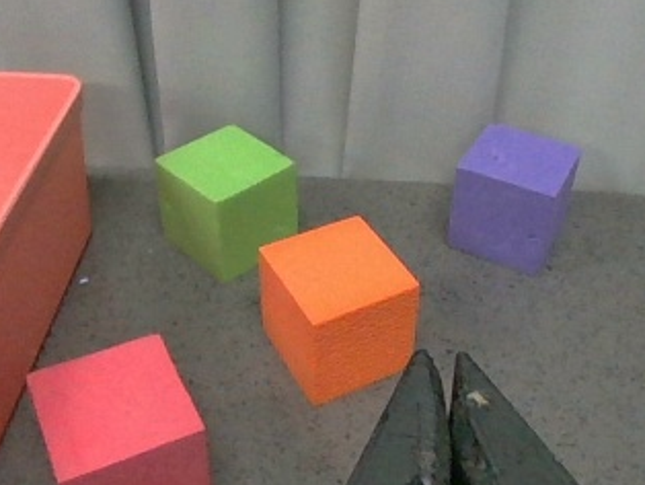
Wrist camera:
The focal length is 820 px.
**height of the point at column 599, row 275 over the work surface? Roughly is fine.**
~0 millimetres

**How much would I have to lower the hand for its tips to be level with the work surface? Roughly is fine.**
~247 millimetres

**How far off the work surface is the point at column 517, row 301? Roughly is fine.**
~0 millimetres

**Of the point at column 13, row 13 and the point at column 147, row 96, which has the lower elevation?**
The point at column 147, row 96

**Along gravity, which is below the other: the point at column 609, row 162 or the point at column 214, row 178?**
The point at column 609, row 162

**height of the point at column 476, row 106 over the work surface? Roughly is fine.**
~67 millimetres

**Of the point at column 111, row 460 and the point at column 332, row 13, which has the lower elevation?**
The point at column 111, row 460

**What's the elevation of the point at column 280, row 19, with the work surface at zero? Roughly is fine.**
~114 millimetres

